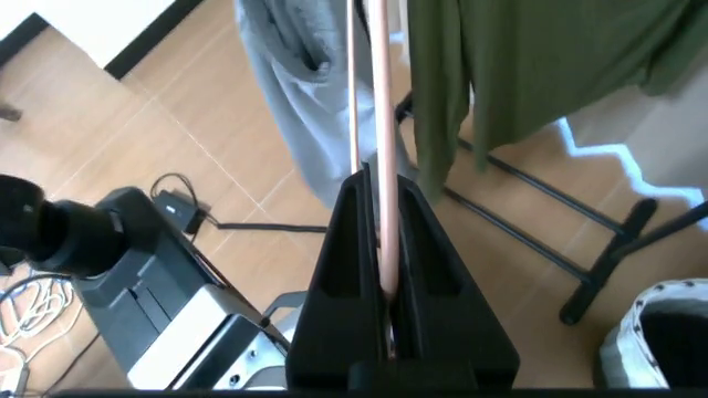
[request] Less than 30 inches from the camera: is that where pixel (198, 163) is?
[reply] No
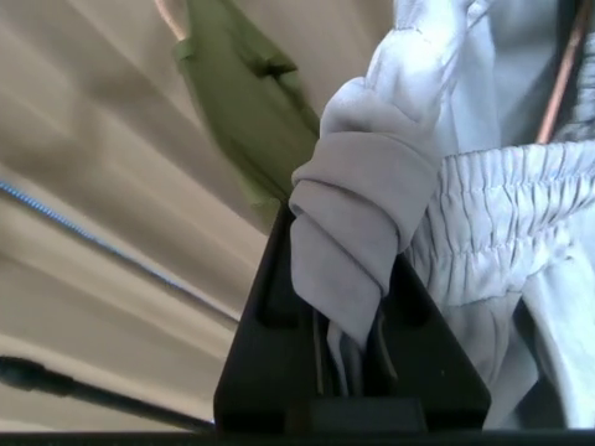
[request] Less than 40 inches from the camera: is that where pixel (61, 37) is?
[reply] Yes
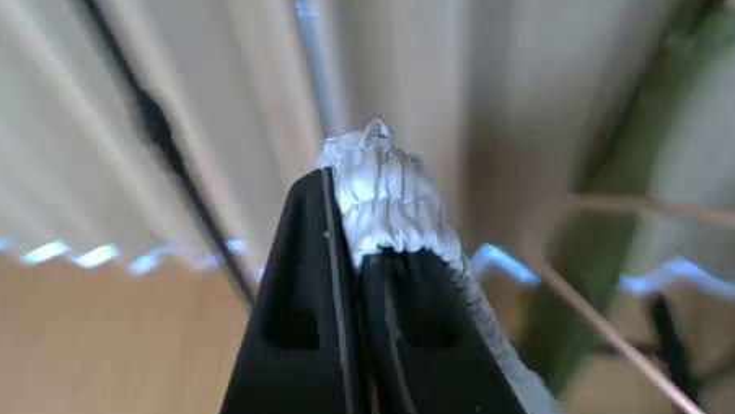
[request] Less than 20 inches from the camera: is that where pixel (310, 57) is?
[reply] No
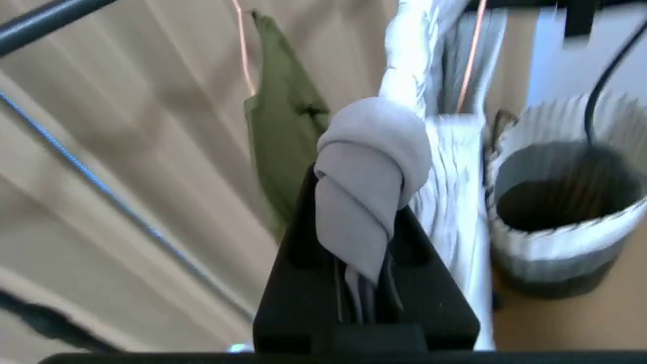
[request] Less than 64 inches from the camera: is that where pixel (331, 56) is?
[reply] Yes
